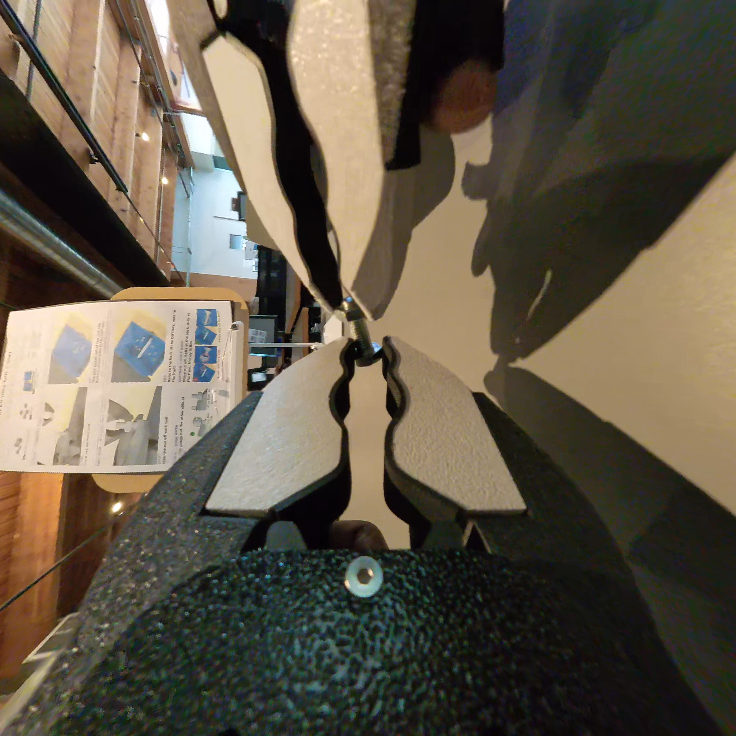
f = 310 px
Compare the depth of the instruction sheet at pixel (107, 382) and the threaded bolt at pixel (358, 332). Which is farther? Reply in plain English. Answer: Comparing the threaded bolt at pixel (358, 332) and the instruction sheet at pixel (107, 382), the more distant object is the instruction sheet.
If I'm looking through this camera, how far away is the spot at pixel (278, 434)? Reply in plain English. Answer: The spot at pixel (278, 434) is at a depth of 81mm.
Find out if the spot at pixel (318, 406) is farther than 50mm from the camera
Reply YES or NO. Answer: YES
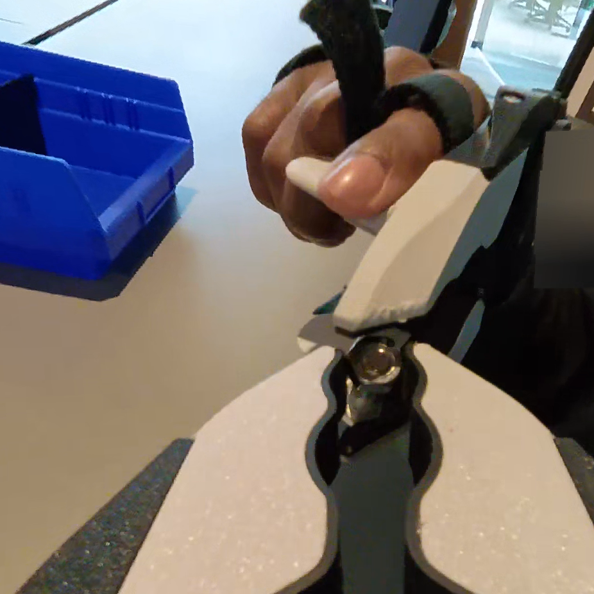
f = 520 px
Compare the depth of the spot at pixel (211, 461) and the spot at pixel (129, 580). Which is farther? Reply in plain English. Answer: Comparing the spot at pixel (129, 580) and the spot at pixel (211, 461), the more distant object is the spot at pixel (211, 461).
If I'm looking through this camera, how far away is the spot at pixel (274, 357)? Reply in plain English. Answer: The spot at pixel (274, 357) is at a depth of 405mm.
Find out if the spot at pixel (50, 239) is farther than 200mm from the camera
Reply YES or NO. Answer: YES
